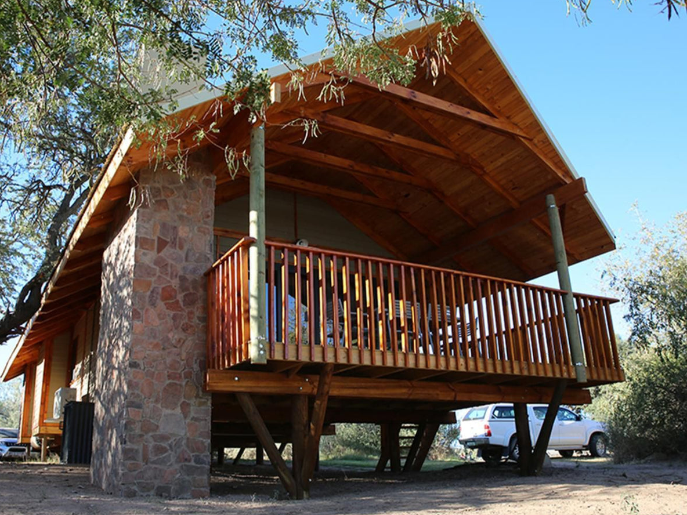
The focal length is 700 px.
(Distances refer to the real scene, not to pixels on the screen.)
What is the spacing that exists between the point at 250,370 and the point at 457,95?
5203 millimetres

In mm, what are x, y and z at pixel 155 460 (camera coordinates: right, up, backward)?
(-2012, -2183, -7572)

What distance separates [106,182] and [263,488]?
14.3ft

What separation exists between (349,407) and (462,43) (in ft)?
18.2

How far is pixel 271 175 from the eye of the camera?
1124cm

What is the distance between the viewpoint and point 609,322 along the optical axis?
34.1 ft

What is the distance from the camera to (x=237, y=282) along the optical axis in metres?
7.46

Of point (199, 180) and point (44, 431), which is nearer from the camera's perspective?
point (199, 180)

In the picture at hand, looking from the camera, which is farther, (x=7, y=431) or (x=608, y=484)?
(x=7, y=431)

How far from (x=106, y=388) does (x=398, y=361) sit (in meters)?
3.58

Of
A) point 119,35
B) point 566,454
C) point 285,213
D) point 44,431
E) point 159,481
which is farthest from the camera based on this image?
point 566,454

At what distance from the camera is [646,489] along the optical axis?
757 centimetres

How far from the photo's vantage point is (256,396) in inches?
349

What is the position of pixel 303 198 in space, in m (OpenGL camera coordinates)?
(-0.69, 1.02, -12.16)

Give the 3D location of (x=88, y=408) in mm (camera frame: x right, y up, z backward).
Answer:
(-4322, -2566, -12024)

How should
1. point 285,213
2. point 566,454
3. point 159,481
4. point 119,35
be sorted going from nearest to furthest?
point 119,35, point 159,481, point 285,213, point 566,454

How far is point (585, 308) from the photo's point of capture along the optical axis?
10188 millimetres

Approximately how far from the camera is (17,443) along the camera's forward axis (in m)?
19.1

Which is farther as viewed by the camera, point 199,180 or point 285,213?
point 285,213

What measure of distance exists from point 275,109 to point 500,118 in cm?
359

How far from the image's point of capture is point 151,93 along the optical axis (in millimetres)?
5736

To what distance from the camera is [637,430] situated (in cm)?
1379

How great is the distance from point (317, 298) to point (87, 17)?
604cm
